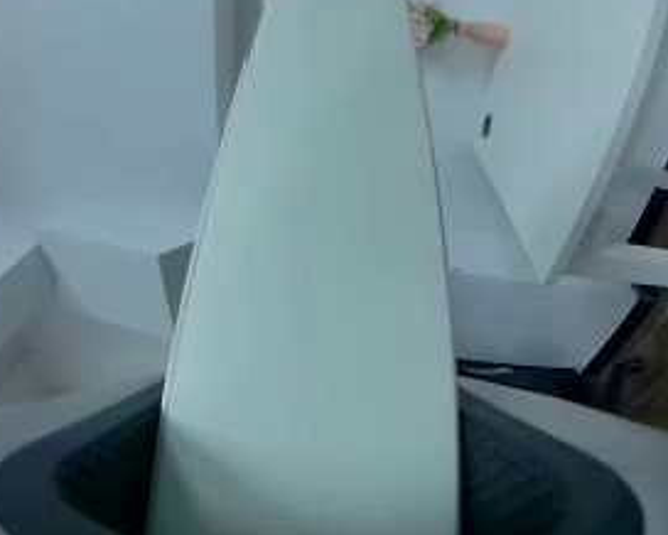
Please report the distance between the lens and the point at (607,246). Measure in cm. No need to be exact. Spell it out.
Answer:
fifty-six centimetres
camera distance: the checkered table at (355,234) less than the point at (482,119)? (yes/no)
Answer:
not found
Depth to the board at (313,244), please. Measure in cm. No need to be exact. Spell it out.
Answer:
eleven centimetres
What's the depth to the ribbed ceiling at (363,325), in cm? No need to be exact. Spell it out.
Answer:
ribbed ceiling not visible
